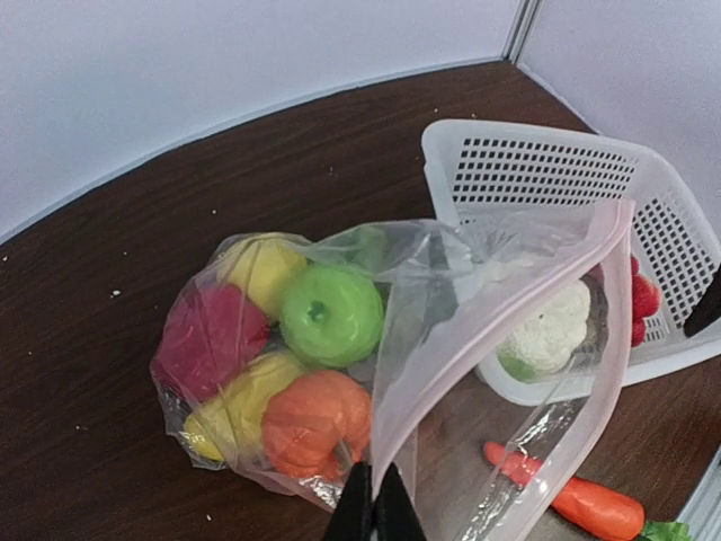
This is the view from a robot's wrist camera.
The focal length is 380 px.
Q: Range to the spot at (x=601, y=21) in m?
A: 0.467 meters
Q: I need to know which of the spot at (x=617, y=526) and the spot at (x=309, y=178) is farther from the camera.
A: the spot at (x=309, y=178)
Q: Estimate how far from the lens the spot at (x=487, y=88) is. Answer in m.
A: 0.563 meters
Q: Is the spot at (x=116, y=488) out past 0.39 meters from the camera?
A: no
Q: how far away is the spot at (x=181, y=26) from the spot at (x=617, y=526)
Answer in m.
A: 0.674 meters
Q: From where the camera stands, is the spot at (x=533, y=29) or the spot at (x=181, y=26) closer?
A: the spot at (x=181, y=26)
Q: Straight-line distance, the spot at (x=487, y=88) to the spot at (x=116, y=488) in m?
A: 0.729 meters
